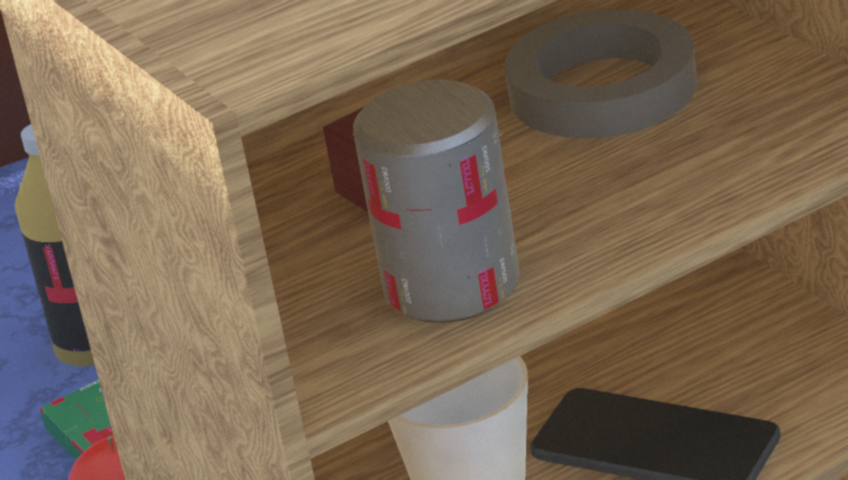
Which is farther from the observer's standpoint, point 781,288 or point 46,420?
point 46,420

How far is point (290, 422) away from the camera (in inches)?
50.11

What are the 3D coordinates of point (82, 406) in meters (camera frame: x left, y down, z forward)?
(0.265, 0.129, 1.991)

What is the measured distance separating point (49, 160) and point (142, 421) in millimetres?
165

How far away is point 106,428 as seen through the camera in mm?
1962

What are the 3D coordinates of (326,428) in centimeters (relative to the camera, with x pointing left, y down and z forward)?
(4.9, 9.5, 128.8)

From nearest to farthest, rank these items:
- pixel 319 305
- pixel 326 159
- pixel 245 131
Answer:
pixel 245 131
pixel 319 305
pixel 326 159

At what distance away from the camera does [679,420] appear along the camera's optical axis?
1.55m

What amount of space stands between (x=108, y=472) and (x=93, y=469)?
0.01m

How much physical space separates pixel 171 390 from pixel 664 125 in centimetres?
32.7

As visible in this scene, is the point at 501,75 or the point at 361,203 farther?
the point at 501,75

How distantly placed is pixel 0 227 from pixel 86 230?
0.88 metres

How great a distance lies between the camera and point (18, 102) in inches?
92.80

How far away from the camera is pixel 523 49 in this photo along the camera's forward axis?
1543 mm

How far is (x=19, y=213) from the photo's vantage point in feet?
6.62

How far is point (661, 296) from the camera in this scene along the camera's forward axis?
168.0 centimetres

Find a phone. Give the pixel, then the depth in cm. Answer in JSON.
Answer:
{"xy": [653, 439], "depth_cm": 153.9}

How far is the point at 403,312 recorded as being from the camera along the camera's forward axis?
135.6 centimetres
